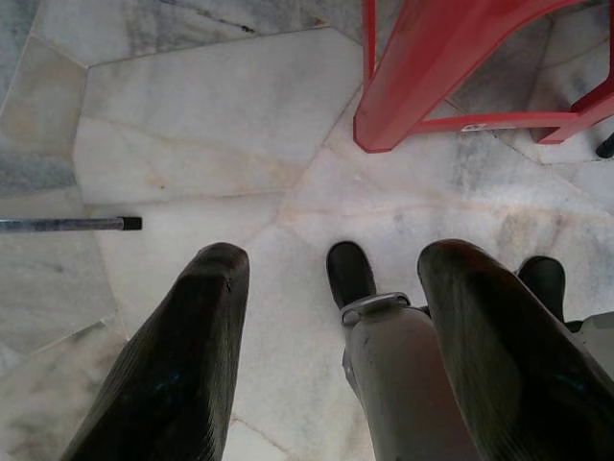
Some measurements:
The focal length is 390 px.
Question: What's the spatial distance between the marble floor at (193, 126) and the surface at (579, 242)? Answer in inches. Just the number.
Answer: 26.7

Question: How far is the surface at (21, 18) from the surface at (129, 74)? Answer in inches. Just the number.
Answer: 8.3

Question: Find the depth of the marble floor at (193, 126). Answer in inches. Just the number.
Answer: 26.3

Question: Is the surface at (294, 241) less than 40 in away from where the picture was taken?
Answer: Yes.

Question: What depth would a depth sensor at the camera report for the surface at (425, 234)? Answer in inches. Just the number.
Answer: 25.8

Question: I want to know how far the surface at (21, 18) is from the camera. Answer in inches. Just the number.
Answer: 26.8

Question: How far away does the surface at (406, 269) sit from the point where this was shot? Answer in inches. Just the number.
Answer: 26.0

